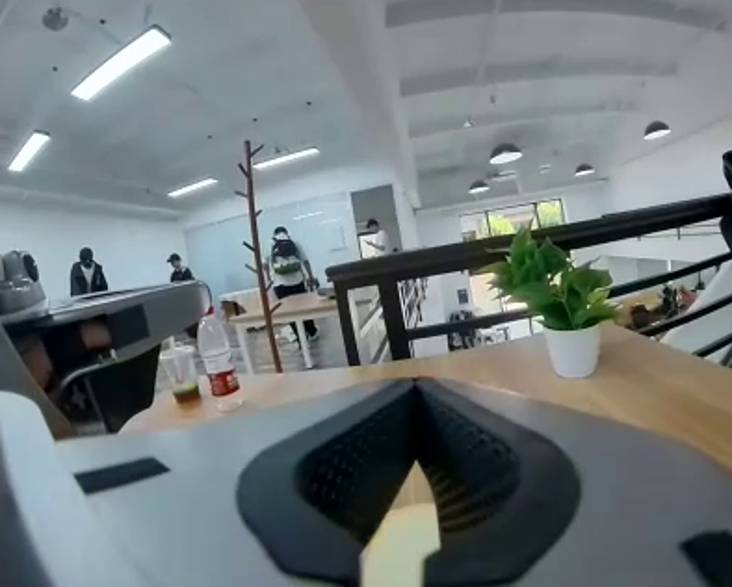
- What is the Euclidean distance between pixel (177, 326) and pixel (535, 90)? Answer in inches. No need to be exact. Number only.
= 225
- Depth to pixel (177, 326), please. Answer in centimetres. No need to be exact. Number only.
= 17
